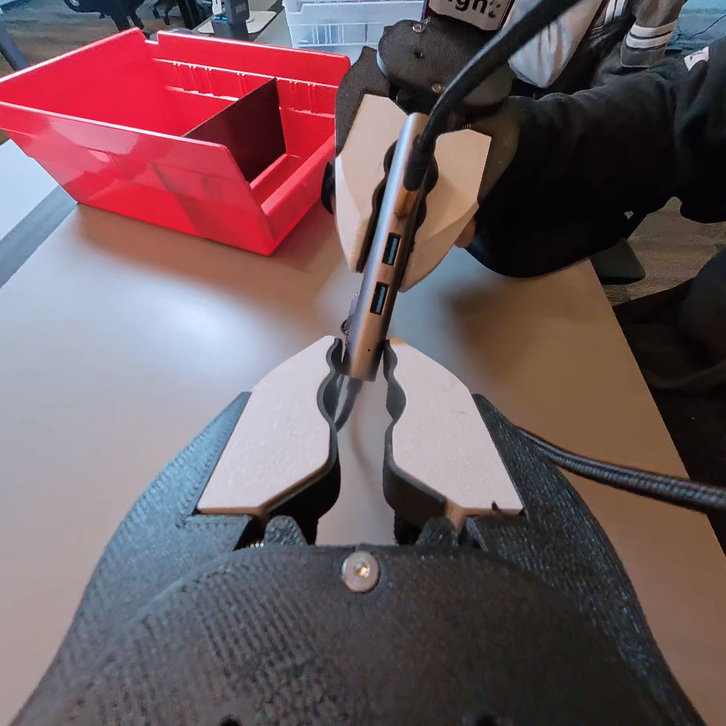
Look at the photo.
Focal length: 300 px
Compare the depth of point column 83, row 615 and point column 646, row 280; which is closer to the camera? Tell me briefly.

point column 83, row 615

camera to point column 307, row 124 distance pls
Give it in metres. A rough figure will do. Tell me briefly.

Roughly 0.37 m from the viewpoint.

What's the camera depth reading for point column 627, row 290? Give it in metres. A rough figure will do. Tell me briefly.

The camera is 1.24 m from point column 627, row 290.

distance camera point column 242, row 493
Give it in metres. A rough figure will do. Tell me briefly.

About 0.07 m from the camera.

